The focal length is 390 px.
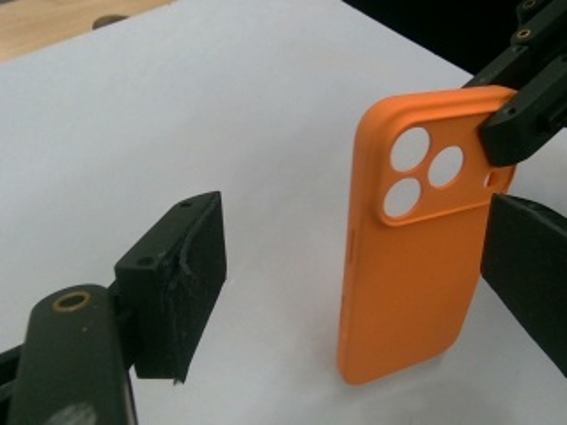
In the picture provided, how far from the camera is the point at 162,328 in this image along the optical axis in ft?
0.23

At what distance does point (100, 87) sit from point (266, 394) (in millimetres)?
270

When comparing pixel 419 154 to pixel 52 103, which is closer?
pixel 52 103

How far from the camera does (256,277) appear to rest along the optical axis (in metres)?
0.25

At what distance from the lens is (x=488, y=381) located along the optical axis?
9.33 inches

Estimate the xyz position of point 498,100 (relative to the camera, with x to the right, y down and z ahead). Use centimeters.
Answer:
(7.9, -4.2, 13.5)

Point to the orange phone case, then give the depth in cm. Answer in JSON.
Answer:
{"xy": [413, 227], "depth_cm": 15.0}

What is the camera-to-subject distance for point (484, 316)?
0.27m

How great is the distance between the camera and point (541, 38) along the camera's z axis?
0.15m

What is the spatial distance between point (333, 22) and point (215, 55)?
17.6 cm

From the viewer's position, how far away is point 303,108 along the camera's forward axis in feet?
1.18

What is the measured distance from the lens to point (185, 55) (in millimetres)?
372

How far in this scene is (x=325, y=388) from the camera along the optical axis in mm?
219

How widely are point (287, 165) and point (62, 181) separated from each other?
0.16 m

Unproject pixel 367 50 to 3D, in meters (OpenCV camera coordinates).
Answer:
(0.099, -0.191, 0.444)

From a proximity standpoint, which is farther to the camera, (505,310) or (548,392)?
(505,310)

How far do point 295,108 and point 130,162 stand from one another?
0.501ft
